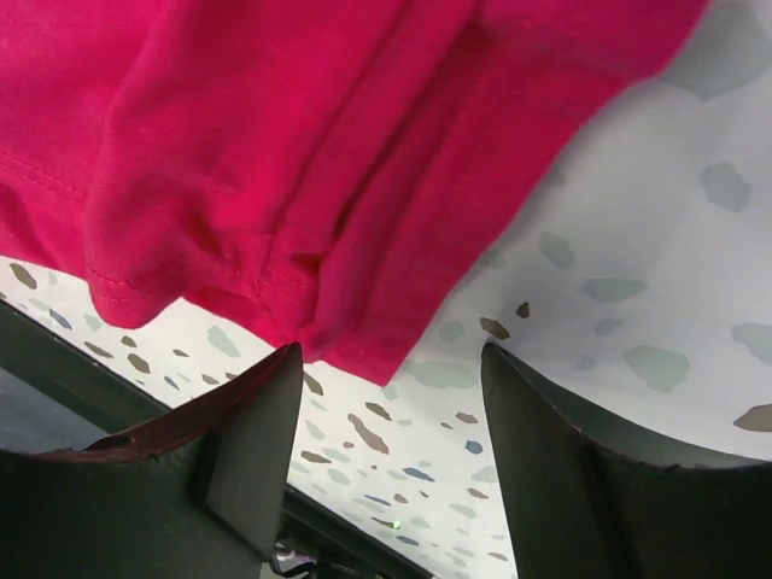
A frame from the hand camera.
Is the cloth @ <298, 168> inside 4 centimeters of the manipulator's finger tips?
no
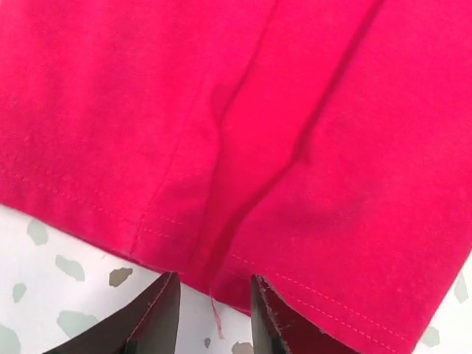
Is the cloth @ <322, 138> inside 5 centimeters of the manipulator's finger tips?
no
